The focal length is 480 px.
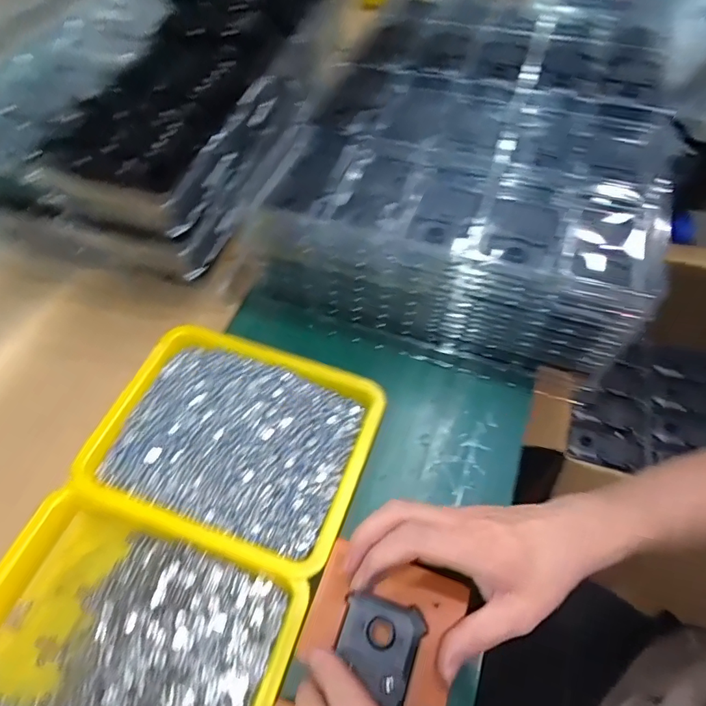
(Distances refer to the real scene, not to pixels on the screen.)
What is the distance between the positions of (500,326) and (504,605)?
219 millimetres

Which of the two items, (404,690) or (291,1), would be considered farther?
(291,1)

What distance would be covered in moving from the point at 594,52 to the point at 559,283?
0.328 meters

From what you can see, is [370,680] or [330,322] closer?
[370,680]

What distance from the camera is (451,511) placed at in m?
0.336

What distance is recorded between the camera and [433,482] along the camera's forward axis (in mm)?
397

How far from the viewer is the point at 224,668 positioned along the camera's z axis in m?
0.312

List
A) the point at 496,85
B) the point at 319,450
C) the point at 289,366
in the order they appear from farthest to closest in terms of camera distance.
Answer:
1. the point at 496,85
2. the point at 289,366
3. the point at 319,450

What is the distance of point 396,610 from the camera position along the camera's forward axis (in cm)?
32.1

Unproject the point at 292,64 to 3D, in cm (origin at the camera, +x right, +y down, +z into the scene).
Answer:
(-6.8, -31.8, 54.7)

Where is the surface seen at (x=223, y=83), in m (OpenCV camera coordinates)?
(-0.124, -0.255, 0.464)

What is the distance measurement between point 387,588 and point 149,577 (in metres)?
0.173

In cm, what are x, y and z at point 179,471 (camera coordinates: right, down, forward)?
(-14.3, 9.9, 38.4)

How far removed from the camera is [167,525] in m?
0.353

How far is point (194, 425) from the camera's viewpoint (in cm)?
40.1

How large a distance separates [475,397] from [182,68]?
447mm

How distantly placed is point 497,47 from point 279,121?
0.253 meters

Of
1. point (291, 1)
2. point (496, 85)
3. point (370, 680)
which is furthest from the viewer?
point (291, 1)

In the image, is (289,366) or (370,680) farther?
(289,366)

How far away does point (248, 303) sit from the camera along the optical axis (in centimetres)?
49.4

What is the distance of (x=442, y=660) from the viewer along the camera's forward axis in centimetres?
29.7

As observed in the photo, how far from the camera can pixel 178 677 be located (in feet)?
1.008

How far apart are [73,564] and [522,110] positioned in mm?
587
